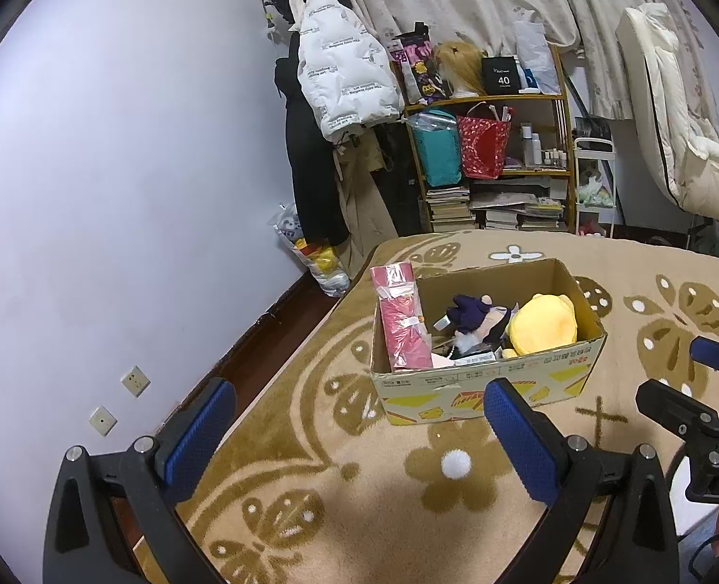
Estimate, in the real 3D scene, the distance from the spot at x=246, y=250 to the spot at x=467, y=457. I need it in centimetres. Leave out the unit.

114.2

What distance is the spot at x=299, y=372 from the camera at in centimetres? Leave out the unit.

45.3

Depth estimate for the spot at x=432, y=131, please. I need it in centimetres. Leave out the unit.

99.0

Depth reading at the spot at x=225, y=377 in centimetres? Leave out the unit.

109.5

